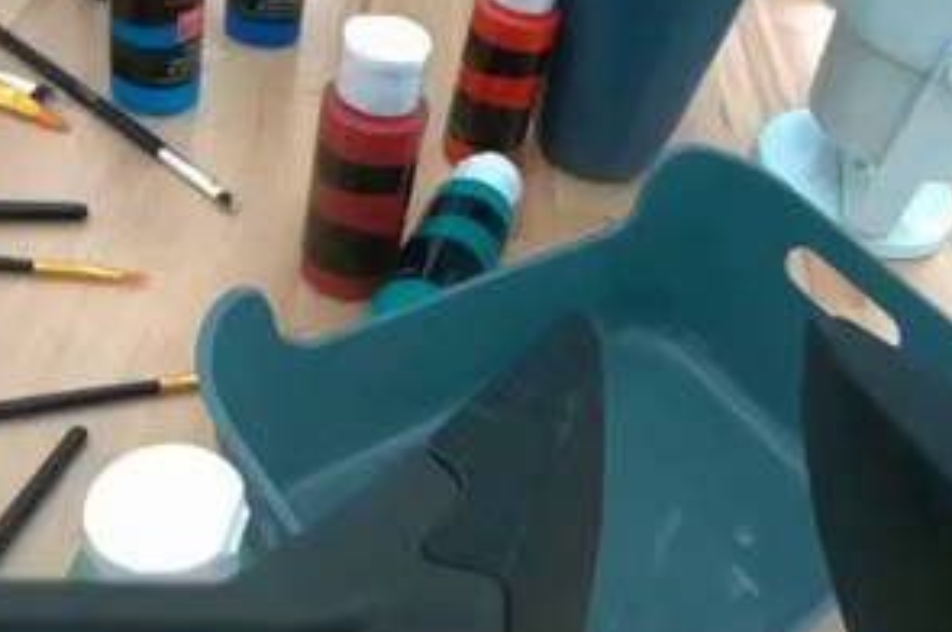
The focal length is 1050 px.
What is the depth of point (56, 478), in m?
0.286
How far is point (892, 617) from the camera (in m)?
0.081
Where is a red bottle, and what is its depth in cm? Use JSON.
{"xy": [375, 111], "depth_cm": 32.3}
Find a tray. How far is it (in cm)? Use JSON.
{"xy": [711, 588], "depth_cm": 31.7}
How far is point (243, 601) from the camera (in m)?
0.035
